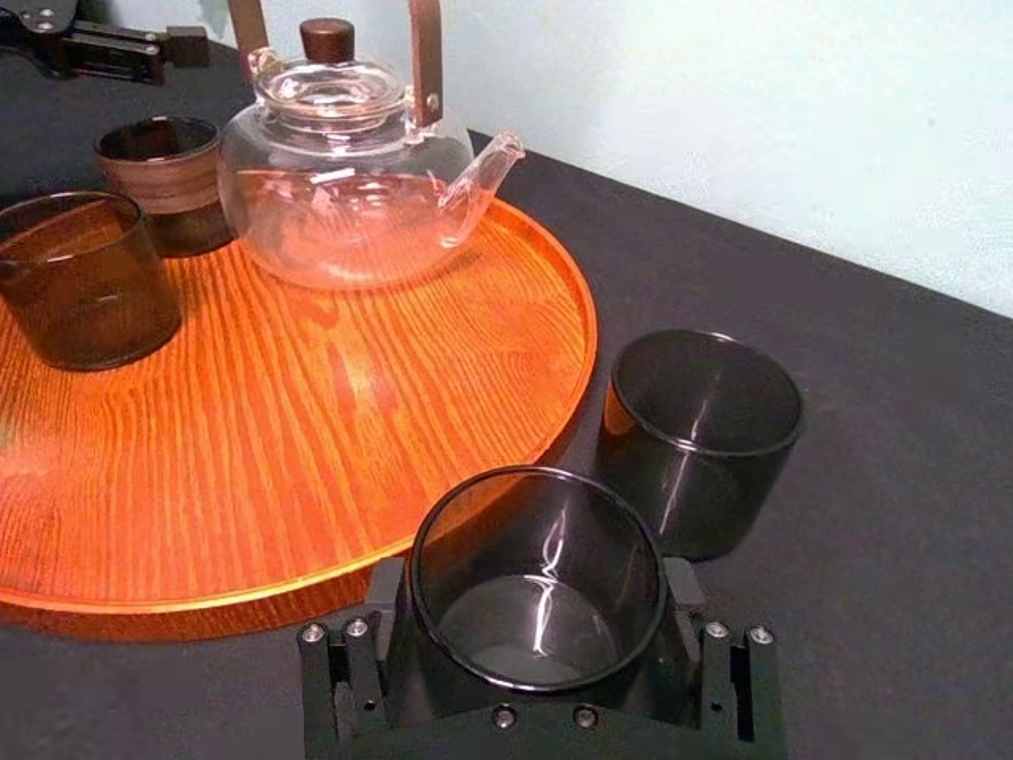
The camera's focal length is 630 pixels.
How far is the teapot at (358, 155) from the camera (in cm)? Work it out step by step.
Physical span ~ 12.6 cm
Opposite edges: (302, 59), (428, 274)
Span in pixels = sqrt((428 - 302)**2 + (274 - 59)**2) = 249 px
Distance from the camera = focal length * physical span / span in pixels = 630 * 12.6 / 249 = 31.9 cm
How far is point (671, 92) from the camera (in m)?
0.426
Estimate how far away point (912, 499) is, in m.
0.250
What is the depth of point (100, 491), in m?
0.237
